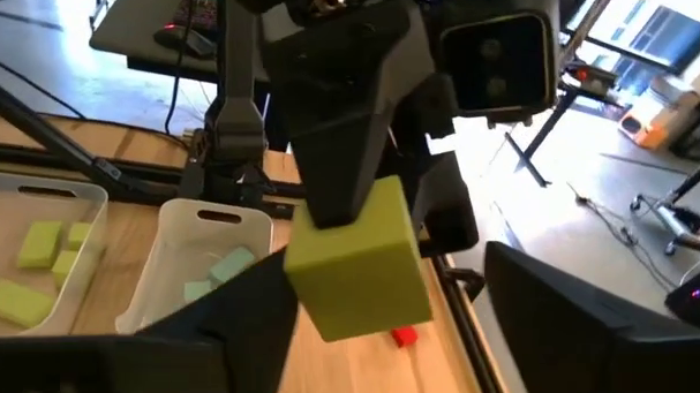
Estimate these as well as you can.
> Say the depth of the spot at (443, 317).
0.580 metres from the camera.
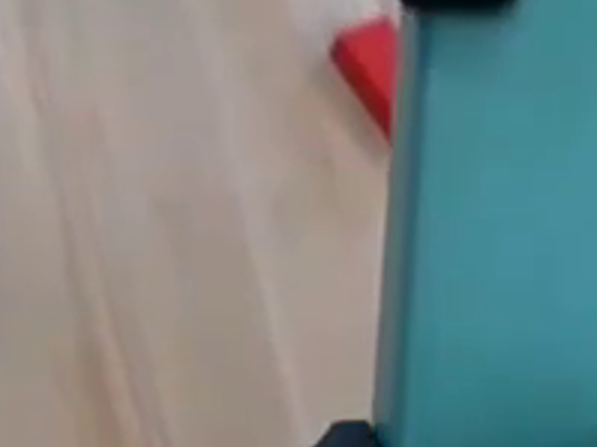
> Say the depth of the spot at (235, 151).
0.411 metres from the camera.
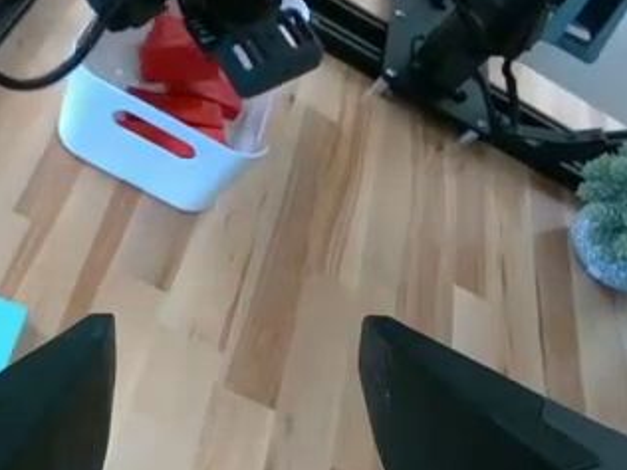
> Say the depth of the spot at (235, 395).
0.404 metres from the camera.
